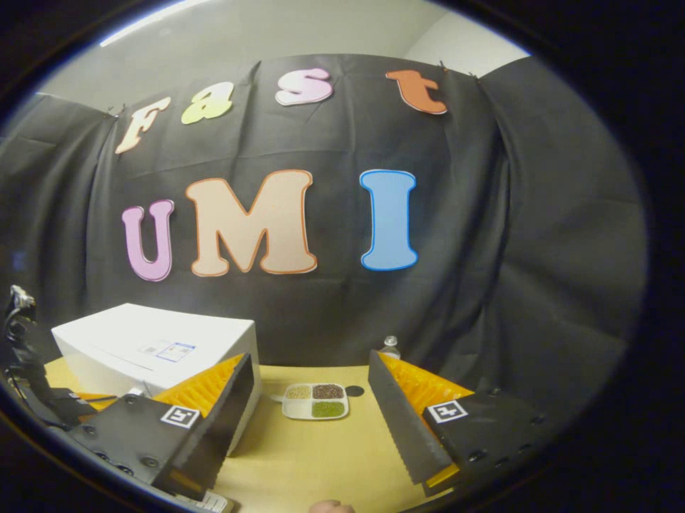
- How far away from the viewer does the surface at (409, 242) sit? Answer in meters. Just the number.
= 0.619
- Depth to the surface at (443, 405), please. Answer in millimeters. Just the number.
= 74
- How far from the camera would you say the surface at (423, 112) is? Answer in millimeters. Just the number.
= 581
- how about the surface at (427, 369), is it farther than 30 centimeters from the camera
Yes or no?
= yes
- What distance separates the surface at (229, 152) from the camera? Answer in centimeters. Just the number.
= 55.9
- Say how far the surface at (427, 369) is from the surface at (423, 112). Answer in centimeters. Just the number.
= 100.5
